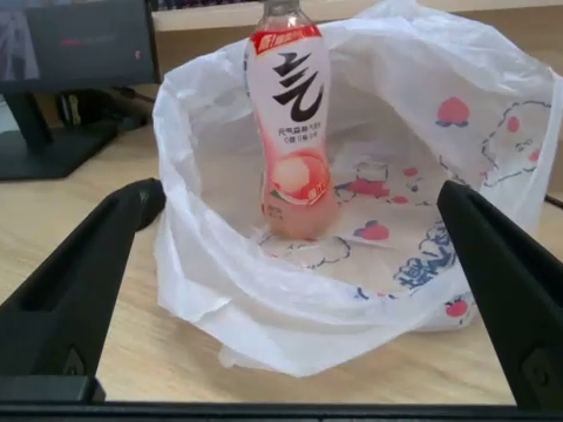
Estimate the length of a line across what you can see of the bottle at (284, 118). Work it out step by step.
Actual span ≈ 5.4 cm
Endpoints: (256, 121), (326, 116)
Span in pixels = √((326 − 256)² + (121 − 116)²) = 70 px
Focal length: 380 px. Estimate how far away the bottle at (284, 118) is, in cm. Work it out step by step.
Distance from the camera = focal length × actual span / span in pixels = 380 × 5.4 / 70 = 29.3 cm
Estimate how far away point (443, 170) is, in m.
0.37
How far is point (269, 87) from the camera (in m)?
0.27
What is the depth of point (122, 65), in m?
0.49
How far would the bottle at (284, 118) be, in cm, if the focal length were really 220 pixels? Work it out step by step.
Distance from the camera = focal length × actual span / span in pixels = 220 × 5.4 / 70 = 17.0 cm
